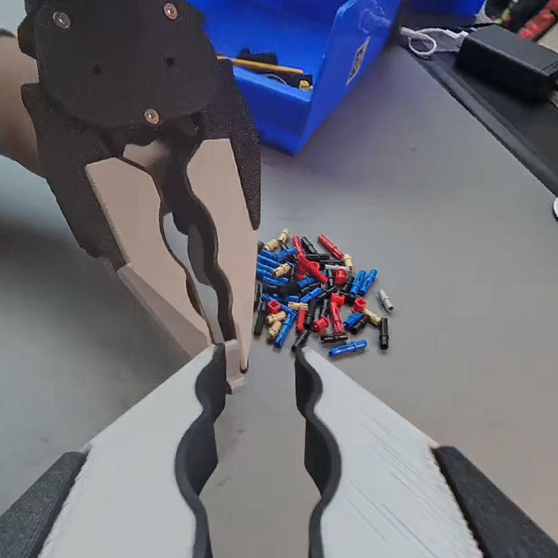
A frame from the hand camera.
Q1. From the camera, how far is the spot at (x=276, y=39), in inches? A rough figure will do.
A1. roughly 23 inches

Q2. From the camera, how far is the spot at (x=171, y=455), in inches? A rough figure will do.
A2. roughly 3 inches

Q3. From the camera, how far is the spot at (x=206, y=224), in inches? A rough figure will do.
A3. roughly 9 inches

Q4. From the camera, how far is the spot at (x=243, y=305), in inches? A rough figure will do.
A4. roughly 9 inches

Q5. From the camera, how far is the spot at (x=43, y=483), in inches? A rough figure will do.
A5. roughly 3 inches

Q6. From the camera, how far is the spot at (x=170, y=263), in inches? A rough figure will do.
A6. roughly 9 inches

